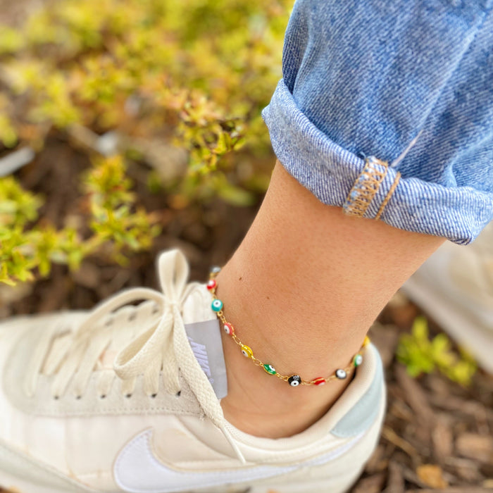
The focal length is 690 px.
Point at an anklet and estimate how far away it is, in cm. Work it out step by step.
Location: (269, 367)
Edge pixels: (211, 308), (344, 378)
Size in pixels = sqrt((344 - 211)^2 + (378 - 308)^2) = 150 px
Real size: about 7.5 cm
Depth = focal length * real size / size in pixels = 690 * 7.5 / 150 = 34.5 cm
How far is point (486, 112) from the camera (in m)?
0.268
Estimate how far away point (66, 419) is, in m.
0.389
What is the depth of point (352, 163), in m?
0.274
